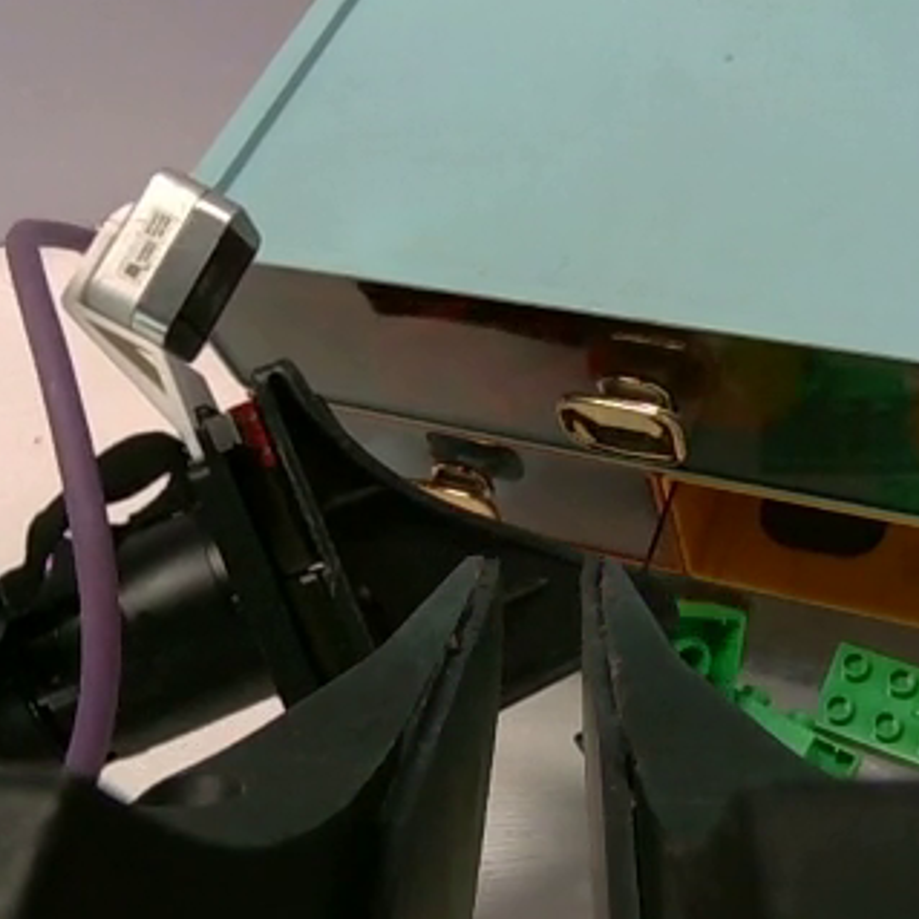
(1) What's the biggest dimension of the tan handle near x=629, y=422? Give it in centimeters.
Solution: 3.8 cm
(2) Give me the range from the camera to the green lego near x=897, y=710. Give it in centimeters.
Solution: 37.4 cm
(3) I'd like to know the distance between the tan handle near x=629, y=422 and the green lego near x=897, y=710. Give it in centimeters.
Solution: 13.8 cm
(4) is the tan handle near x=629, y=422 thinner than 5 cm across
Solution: yes
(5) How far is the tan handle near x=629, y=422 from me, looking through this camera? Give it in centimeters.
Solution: 33.0 cm
